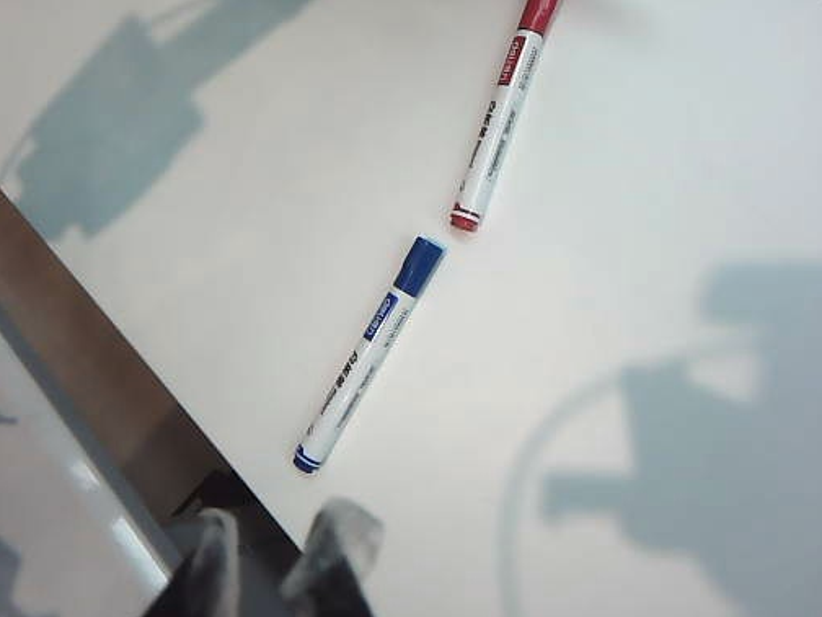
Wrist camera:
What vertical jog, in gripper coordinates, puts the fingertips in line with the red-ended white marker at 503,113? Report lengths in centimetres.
Down 7.5cm.
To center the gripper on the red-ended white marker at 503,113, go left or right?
Right.
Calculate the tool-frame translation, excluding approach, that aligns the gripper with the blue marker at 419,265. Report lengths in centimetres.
Right 4.5cm, down 14.6cm.
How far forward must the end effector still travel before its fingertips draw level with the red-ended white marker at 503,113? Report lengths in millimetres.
317mm.
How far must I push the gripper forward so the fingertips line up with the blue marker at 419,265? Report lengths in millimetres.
273mm.
